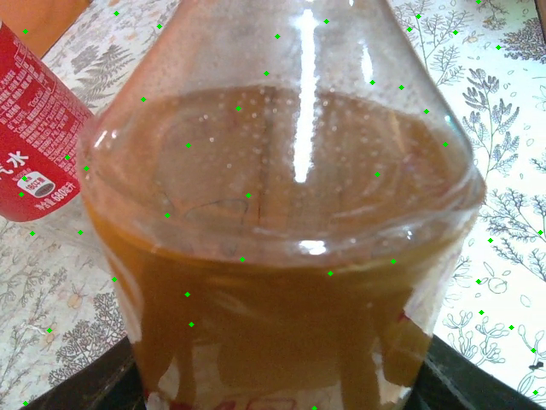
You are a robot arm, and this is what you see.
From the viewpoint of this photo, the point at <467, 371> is 6.2 centimeters away.
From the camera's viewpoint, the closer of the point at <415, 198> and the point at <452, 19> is the point at <415, 198>.
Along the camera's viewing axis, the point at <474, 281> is 18.5 centimeters out.
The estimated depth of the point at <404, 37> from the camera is 31.3 centimeters.
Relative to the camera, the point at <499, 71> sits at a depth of 26.0 centimeters.
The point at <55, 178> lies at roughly 15.2 centimeters from the camera.
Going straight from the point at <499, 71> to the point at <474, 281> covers 17.8 centimeters.
